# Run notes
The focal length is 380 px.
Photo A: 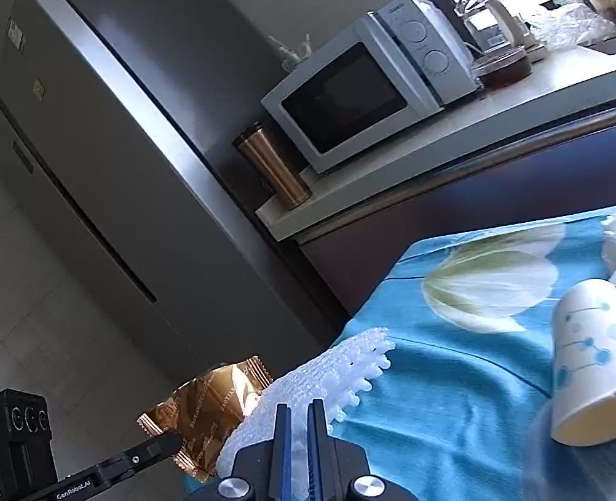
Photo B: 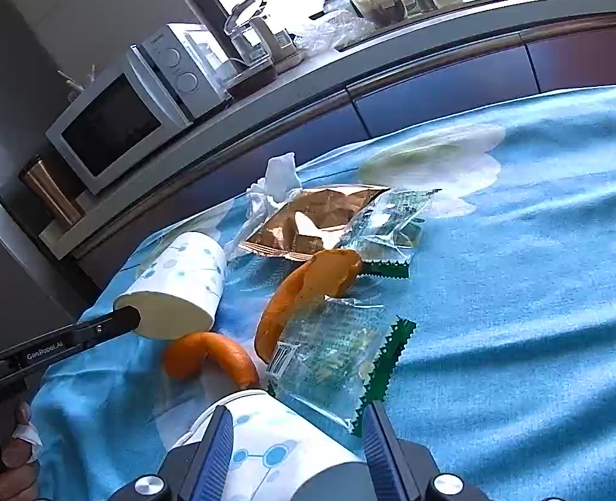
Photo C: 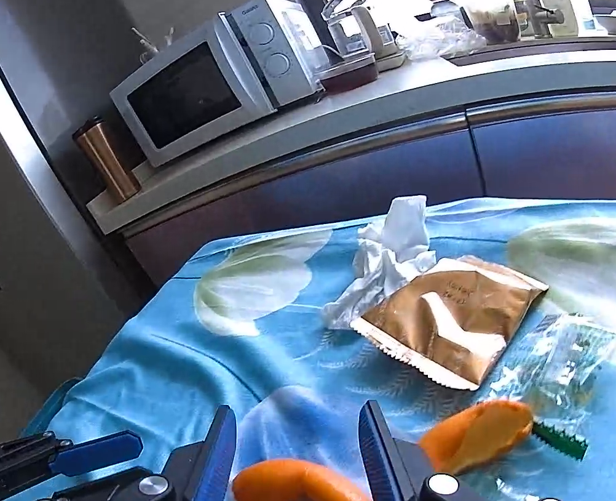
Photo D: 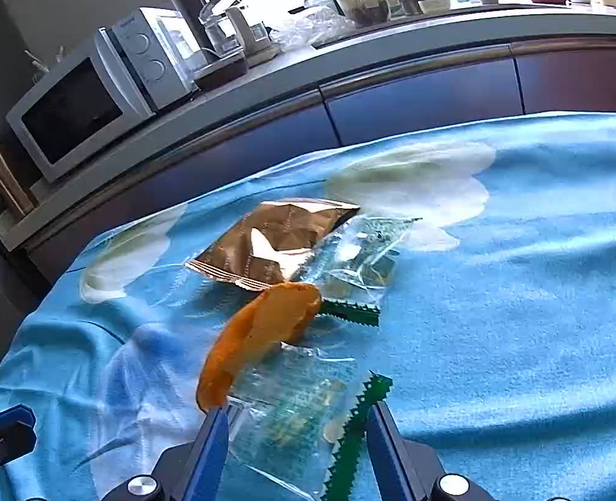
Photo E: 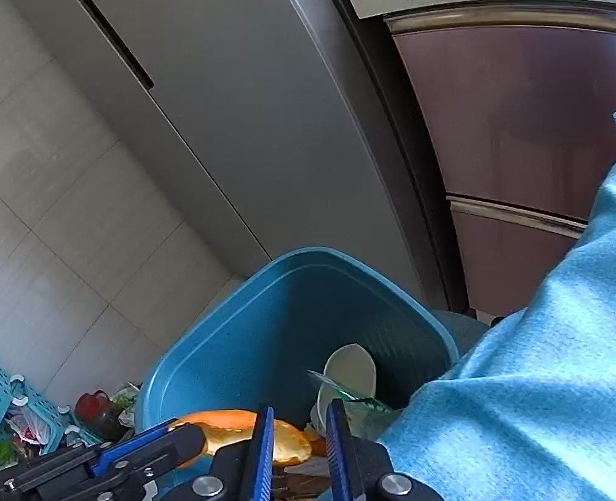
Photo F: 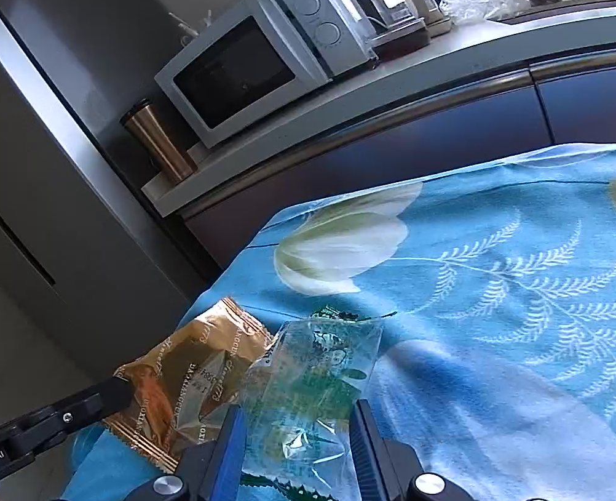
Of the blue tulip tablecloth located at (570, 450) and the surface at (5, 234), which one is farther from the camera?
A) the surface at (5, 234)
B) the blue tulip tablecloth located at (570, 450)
A
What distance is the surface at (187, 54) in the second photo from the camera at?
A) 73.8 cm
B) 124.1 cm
A
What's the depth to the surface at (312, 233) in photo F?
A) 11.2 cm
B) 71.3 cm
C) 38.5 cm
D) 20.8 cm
C
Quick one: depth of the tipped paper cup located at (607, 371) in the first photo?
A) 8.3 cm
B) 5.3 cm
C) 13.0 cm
C
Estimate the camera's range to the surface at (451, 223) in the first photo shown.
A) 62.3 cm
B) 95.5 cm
A
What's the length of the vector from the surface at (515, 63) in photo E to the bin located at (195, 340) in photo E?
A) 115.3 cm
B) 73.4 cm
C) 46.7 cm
C
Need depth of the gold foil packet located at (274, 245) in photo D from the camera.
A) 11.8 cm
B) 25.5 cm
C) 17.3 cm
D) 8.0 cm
B
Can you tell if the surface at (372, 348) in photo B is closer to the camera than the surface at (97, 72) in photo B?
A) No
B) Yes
B
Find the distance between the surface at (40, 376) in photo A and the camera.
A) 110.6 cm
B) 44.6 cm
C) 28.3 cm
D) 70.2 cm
A
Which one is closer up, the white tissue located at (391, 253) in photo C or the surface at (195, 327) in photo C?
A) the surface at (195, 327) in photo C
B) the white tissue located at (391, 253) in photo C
B
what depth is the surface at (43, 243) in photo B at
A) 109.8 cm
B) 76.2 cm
B
